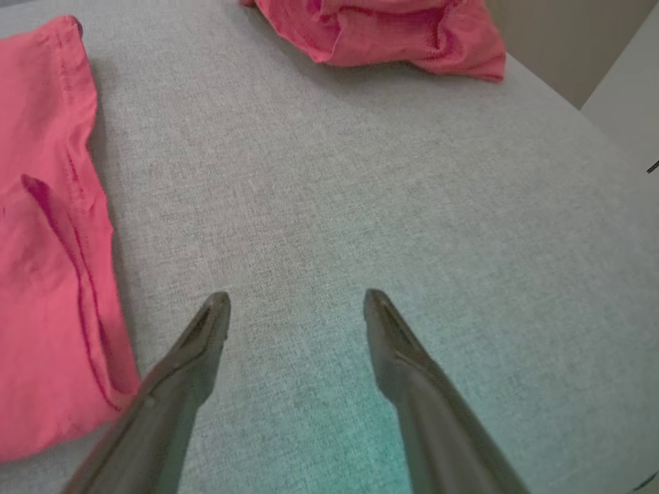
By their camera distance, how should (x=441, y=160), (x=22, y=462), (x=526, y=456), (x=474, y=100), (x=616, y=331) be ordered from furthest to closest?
1. (x=474, y=100)
2. (x=441, y=160)
3. (x=616, y=331)
4. (x=526, y=456)
5. (x=22, y=462)

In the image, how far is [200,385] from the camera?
2.93 inches

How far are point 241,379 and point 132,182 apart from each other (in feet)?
0.34

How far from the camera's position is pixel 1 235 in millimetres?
112

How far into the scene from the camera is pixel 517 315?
0.15m

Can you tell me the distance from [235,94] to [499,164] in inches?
5.91

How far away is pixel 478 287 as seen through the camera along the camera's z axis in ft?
0.50

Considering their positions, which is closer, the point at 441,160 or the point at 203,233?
the point at 203,233

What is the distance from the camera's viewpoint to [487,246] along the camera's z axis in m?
0.16

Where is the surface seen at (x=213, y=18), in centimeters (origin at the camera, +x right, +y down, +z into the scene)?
(-8.3, -16.4, 24.4)

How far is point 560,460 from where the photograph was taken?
12.4cm

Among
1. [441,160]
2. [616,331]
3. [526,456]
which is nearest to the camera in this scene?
[526,456]

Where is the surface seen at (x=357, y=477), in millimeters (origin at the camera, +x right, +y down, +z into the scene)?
(10, 79, 110)

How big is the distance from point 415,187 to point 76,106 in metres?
0.18

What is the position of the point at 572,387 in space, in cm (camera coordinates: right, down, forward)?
(9.6, 5.6, 13.7)

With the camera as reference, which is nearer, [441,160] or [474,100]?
[441,160]

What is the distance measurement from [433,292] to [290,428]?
80mm

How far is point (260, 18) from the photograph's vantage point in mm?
250

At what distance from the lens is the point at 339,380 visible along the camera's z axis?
12.3cm

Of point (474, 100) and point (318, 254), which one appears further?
point (474, 100)

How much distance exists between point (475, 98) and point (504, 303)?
14.0 cm

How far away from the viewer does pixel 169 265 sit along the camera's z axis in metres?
0.13

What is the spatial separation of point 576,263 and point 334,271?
0.378ft
